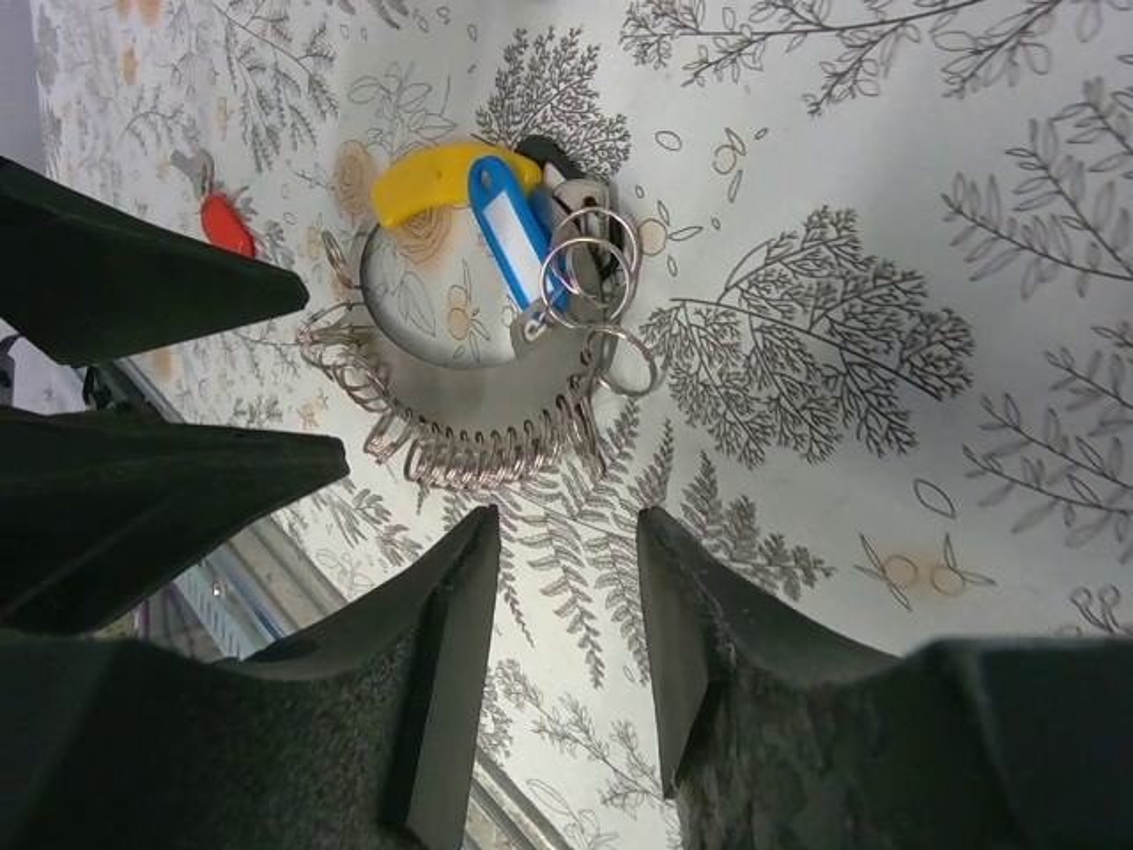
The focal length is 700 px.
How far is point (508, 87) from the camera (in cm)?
19.6
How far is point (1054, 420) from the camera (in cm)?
12.0
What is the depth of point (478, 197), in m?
0.19
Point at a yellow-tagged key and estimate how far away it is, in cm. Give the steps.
Position in the image: (431, 177)
Edge pixels: (446, 146), (461, 203)
Apparent size = sqrt((461 - 446)^2 + (203 - 146)^2) = 59 px
Physical size: about 1.7 cm
Distance = focal length * physical size / apparent size = 700 * 1.7 / 59 = 20.2 cm
